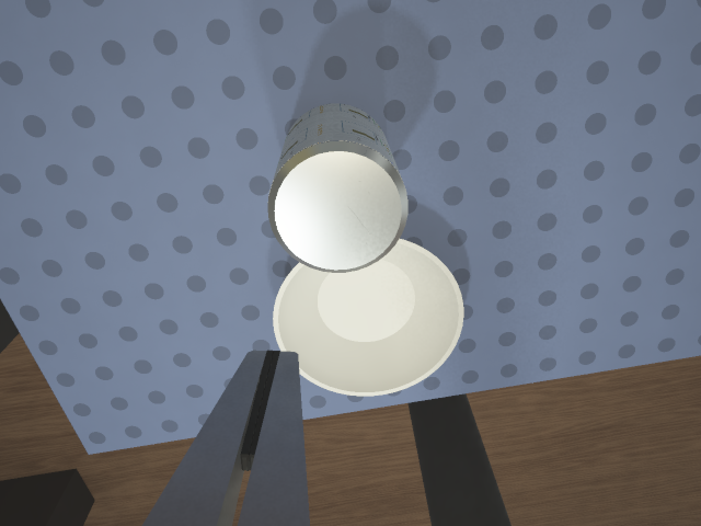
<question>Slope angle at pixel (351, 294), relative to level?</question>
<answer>approx. 0°</answer>
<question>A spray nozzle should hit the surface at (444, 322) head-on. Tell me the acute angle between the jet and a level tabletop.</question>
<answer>approx. 43°</answer>
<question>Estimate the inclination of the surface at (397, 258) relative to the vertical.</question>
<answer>approx. 47°</answer>
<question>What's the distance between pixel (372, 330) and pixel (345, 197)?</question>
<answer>approx. 18.5 centimeters</answer>
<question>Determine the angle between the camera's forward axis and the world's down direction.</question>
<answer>approx. 27°</answer>
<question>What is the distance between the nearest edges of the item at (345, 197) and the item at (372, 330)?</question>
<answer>approx. 1.0 centimeters</answer>
